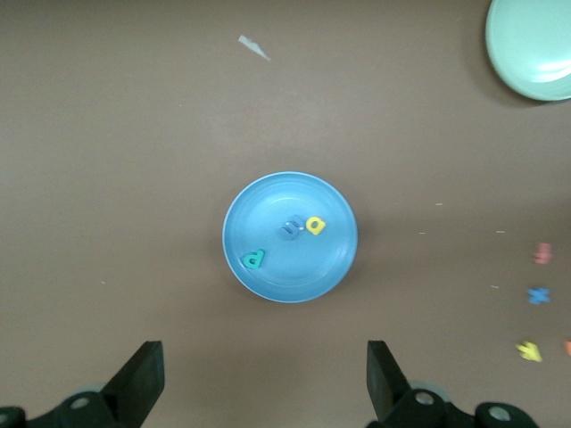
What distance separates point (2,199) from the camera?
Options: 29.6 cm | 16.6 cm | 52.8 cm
52.8 cm
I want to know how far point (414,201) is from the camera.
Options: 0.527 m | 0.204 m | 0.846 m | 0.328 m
0.527 m
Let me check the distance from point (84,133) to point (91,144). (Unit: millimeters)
20 mm
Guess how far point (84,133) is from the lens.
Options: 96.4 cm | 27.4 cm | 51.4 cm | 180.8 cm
51.4 cm
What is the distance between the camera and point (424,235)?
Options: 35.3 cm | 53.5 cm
53.5 cm
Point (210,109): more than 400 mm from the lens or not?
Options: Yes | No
Yes
